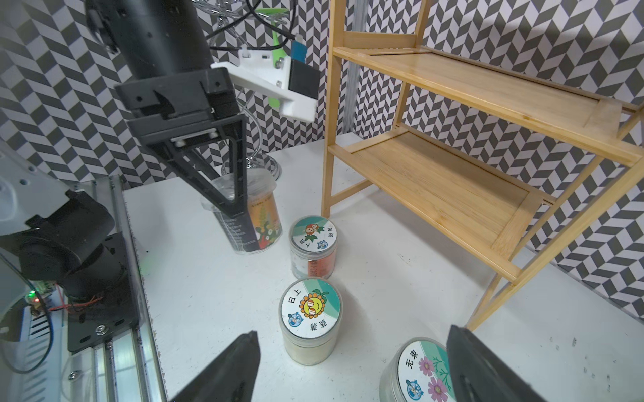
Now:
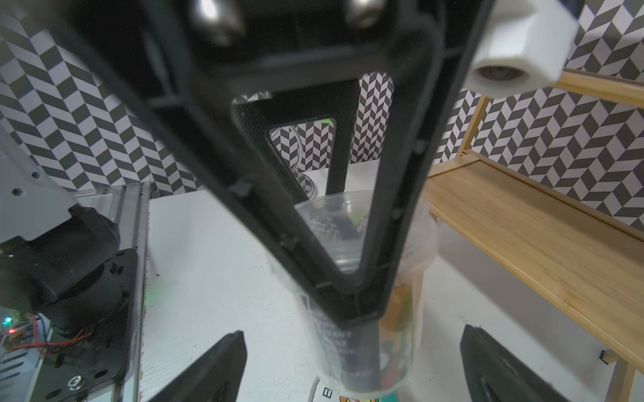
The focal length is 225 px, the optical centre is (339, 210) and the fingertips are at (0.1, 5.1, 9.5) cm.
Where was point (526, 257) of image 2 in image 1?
[421, 198]
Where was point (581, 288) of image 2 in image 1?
[452, 213]
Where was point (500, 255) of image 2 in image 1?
[402, 198]
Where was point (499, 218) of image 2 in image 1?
[411, 175]
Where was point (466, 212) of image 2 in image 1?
[387, 172]
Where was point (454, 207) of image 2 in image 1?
[378, 169]
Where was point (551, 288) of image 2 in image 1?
[430, 215]
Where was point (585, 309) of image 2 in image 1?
[448, 224]
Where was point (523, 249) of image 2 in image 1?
[422, 194]
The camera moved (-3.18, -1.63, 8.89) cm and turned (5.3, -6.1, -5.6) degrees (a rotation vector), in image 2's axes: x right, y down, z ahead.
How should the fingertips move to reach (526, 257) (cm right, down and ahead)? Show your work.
Same point in image 1: (421, 198)
Lens distortion: small
With the camera's turn undone = (421, 198) rotated by (-5.3, 6.1, 5.6) degrees = (449, 228)
Disparity in x = 449 - 526 = -77 px
Pixels from centre = 449 - 339 = 110 px
Depth = (focal length × move right - pixels from centre × move ahead) / disparity = (225 × (-3.18) - 110 × 8.89) / (-77) = (-715.5 - 977.9) / (-77) = -1693.4 / (-77) = 22.0 cm
Right of the camera ≈ 18.3 cm
Down from the camera ≈ 4.2 cm
From the fingertips = (right, down, depth) - fingertips = (18.3, 4.2, 22.0) - (0.1, 5.1, 9.5) = (18.2, -0.9, 12.5) cm
Between the fingers? no
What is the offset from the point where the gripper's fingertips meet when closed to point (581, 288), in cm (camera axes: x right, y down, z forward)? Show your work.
Same point in image 1: (452, 213)
Lens distortion: small
With the camera's turn undone = (452, 213) rotated by (-5.3, 6.1, 5.6) degrees = (483, 248)
Disparity in x = 483 - 581 = -98 px
Pixels from centre = 483 - 339 = 144 px
Depth = (focal length × move right - pixels from centre × move ahead) / disparity = (225 × (-3.18) - 144 × 8.89) / (-98) = (-715.5 - 1280.16) / (-98) = -1995.66 / (-98) = 20.4 cm
Right of the camera ≈ 22.0 cm
Down from the camera ≈ 6.6 cm
From the fingertips = (right, down, depth) - fingertips = (22.0, 6.6, 20.4) - (0.1, 5.1, 9.5) = (21.9, 1.5, 10.9) cm
Between the fingers? no
